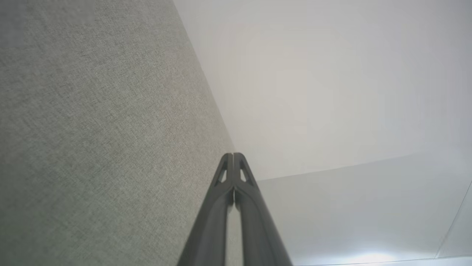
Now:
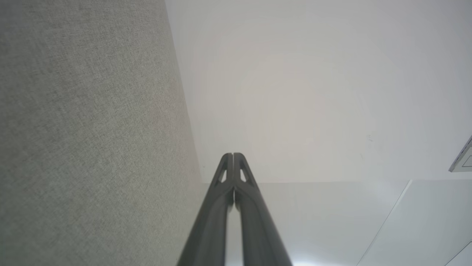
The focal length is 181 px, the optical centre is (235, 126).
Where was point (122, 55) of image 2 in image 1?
[156, 75]
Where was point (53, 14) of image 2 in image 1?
[97, 53]
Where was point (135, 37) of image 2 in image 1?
[162, 57]
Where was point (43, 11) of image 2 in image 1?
[89, 53]
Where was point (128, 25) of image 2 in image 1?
[155, 48]
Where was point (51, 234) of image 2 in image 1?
[127, 230]
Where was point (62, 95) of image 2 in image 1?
[117, 116]
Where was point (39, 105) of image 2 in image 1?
[102, 127]
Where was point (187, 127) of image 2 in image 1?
[223, 129]
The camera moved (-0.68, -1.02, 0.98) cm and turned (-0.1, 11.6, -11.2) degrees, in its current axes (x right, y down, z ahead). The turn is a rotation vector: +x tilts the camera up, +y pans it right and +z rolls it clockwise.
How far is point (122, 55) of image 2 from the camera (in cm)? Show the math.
Match in image 1: (156, 75)
Lens distortion: small
Without the rotation = (156, 75) rotated by (0.1, -11.6, 11.2) degrees = (121, 49)
Parallax in y = 49 - 55 = -6 px, too small to triangulate
Estimated depth ≈ 19.8 cm
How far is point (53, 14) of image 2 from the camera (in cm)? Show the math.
Match in image 1: (97, 53)
Lens distortion: too large to triangulate
Estimated depth ≈ 12.3 cm
